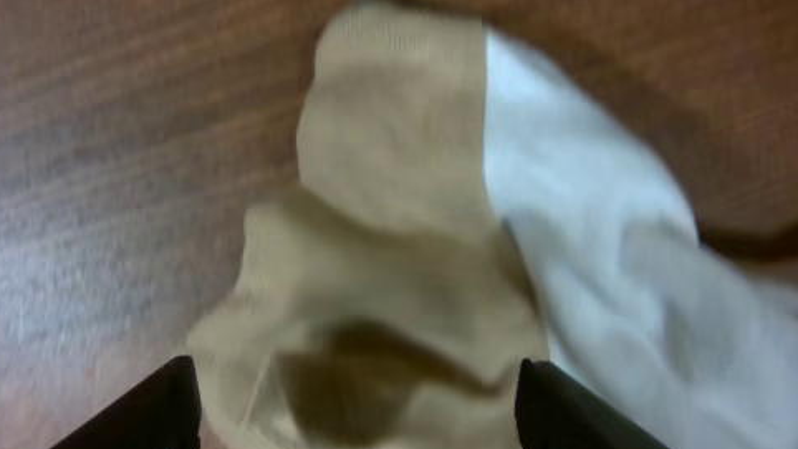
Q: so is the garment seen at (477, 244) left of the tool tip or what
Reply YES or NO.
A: NO
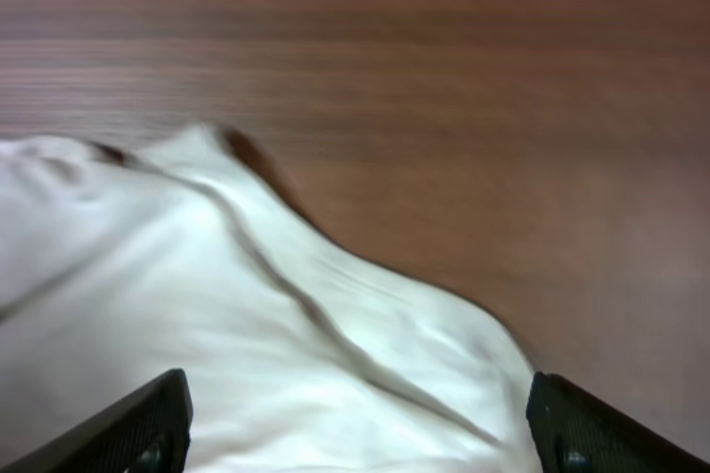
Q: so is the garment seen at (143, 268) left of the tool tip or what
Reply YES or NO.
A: YES
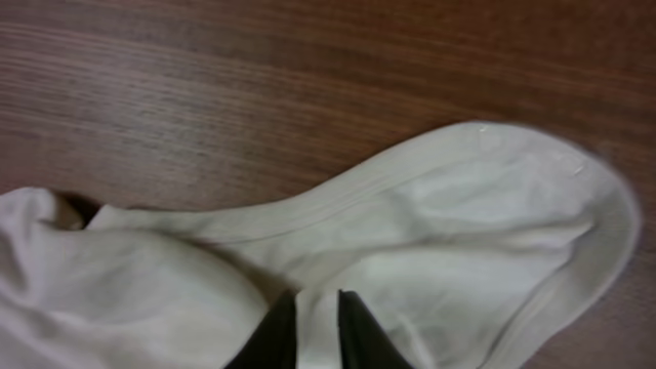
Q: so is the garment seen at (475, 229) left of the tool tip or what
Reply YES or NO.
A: NO
